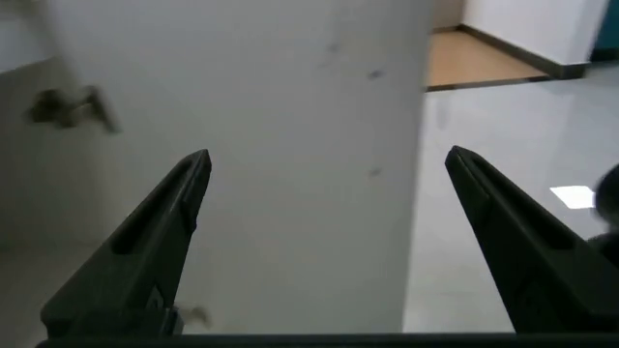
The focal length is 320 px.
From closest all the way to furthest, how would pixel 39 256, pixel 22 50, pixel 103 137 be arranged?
pixel 22 50, pixel 103 137, pixel 39 256

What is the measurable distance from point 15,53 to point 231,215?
0.298 m

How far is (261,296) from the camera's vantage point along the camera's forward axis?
1.853 ft

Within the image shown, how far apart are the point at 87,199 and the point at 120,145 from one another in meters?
0.110

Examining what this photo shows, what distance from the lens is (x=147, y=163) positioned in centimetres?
42.9

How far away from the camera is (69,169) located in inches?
16.76

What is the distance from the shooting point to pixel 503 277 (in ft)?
0.313

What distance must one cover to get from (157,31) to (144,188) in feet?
0.742

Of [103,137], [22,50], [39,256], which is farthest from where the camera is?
[39,256]

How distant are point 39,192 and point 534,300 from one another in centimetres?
56.9

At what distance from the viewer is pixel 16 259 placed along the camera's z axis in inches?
20.24

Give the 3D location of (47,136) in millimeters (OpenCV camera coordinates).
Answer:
(-328, -50, 399)

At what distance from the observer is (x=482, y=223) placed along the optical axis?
0.106 meters

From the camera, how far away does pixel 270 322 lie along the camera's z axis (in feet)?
1.969

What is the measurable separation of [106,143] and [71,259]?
24.3 cm

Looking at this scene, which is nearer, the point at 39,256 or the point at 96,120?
the point at 96,120

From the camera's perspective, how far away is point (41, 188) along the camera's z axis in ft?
1.447

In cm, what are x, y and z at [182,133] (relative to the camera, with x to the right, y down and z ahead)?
(-15.7, -5.4, 40.1)

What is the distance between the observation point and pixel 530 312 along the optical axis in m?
0.083

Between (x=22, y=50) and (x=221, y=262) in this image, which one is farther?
(x=221, y=262)

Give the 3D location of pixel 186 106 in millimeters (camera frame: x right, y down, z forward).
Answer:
(-143, -83, 375)

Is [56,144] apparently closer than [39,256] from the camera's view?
Yes

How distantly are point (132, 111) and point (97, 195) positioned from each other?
0.152 m
